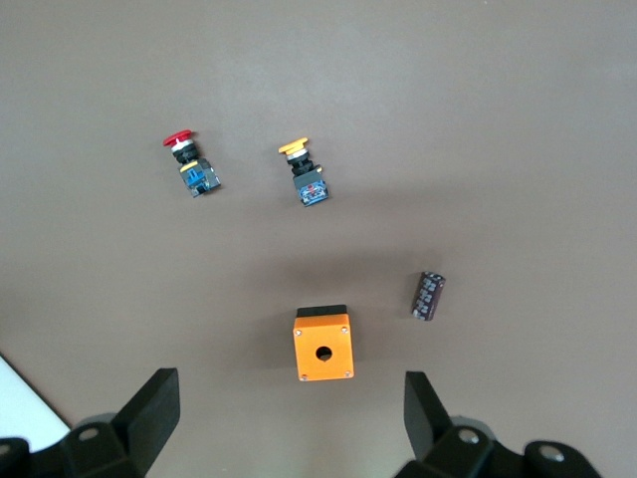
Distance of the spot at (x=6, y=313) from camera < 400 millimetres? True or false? false
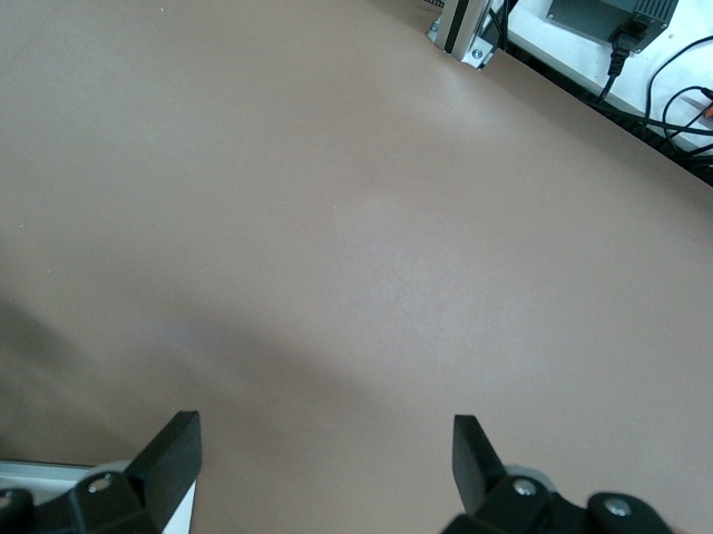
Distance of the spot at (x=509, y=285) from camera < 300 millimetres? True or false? false
